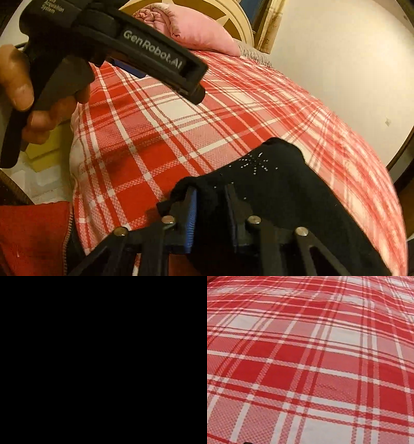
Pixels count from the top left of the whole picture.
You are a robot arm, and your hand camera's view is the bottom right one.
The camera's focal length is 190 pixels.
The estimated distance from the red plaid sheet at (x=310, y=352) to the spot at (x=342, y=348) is 4.5 centimetres.
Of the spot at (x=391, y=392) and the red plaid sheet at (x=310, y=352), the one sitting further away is the red plaid sheet at (x=310, y=352).
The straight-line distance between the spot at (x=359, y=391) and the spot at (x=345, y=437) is 5.7 centimetres.
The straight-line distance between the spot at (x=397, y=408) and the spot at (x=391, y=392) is 2.2 centimetres.
